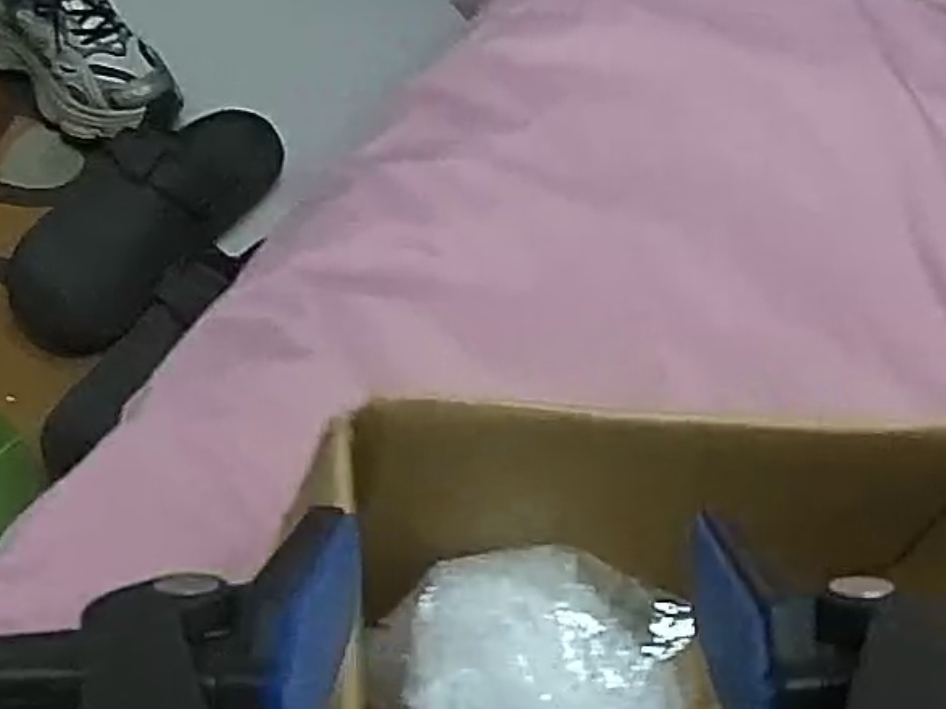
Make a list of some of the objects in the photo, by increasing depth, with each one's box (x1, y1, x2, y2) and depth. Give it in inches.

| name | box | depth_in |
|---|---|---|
| black slipper | [40, 250, 251, 480] | 31.7 |
| black slipper | [6, 110, 284, 356] | 36.5 |

